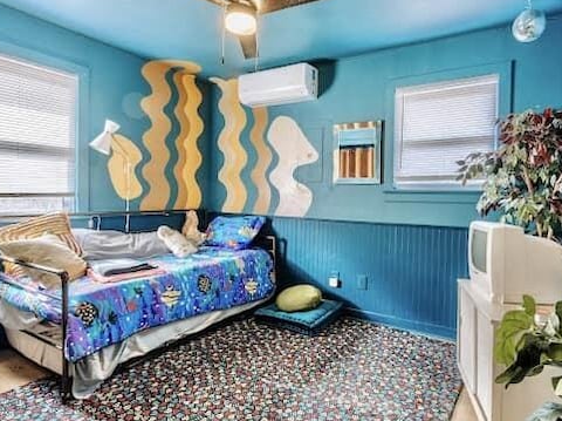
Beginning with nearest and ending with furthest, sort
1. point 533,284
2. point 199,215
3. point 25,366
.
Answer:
1. point 533,284
2. point 25,366
3. point 199,215

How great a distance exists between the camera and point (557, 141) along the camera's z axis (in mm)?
2028

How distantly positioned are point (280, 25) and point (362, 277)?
2235 millimetres

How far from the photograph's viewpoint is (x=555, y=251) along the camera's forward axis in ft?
5.68

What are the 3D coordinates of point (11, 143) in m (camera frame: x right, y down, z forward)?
(-1.97, -0.49, 2.79)

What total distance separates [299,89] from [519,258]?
2.36 m

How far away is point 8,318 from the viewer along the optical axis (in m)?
2.45

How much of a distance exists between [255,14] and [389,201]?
6.31 ft

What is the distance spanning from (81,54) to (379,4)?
7.93 feet

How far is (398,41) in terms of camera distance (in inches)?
118

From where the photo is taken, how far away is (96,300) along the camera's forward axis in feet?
7.27

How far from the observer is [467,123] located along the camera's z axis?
112 inches

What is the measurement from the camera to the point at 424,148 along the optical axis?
3.06 m

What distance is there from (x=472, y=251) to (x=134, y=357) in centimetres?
223

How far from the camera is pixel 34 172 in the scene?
9.68ft

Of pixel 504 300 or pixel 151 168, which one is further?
pixel 151 168

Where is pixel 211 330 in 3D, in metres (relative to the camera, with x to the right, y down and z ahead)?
(-0.57, 0.99, 3.16)

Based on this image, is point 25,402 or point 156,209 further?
point 156,209

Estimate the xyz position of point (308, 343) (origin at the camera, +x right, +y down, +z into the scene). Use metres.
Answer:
(0.22, 1.01, 2.87)

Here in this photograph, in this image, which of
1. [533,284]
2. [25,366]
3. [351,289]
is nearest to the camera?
[533,284]

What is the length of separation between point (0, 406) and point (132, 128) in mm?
2363

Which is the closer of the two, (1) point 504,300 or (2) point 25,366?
(1) point 504,300

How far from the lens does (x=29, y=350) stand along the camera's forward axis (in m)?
2.45
